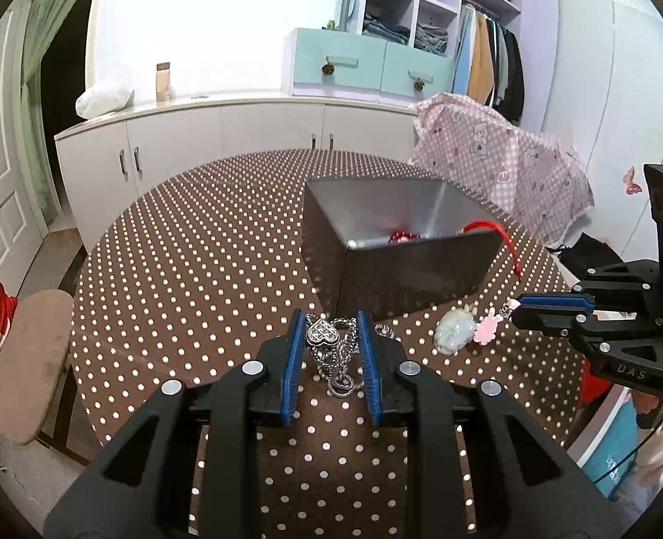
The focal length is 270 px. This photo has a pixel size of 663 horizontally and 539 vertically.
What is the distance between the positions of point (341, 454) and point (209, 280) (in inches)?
6.06

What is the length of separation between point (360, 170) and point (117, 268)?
366mm

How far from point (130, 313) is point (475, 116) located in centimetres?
104.8

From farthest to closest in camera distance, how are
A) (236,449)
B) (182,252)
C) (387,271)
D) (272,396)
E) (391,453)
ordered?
(182,252), (387,271), (391,453), (272,396), (236,449)

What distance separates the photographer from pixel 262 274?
0.685ft

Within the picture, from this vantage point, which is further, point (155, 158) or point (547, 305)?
point (155, 158)

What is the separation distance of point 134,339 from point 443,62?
136.4 centimetres

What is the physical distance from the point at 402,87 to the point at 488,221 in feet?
3.514

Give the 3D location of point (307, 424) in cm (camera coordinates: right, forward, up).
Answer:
(-1.2, 12.4, -8.1)

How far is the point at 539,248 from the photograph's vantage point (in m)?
0.290

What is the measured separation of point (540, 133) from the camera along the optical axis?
3.219 feet

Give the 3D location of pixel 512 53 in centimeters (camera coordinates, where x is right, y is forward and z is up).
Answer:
(93.8, 79.2, 108.0)

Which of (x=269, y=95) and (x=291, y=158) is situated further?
(x=269, y=95)

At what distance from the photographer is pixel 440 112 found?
2.926ft

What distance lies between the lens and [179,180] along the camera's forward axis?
1.077 ft

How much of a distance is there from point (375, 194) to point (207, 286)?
0.157 metres

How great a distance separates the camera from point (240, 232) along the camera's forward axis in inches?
9.74

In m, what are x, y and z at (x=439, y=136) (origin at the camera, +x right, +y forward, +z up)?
(0.442, 0.940, 0.536)

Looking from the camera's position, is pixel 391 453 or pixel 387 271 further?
pixel 387 271

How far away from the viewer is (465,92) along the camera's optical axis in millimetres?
911

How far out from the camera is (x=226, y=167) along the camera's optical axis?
373 millimetres

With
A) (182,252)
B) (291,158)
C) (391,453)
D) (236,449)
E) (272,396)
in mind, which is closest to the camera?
(236,449)

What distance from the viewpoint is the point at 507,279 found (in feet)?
0.769
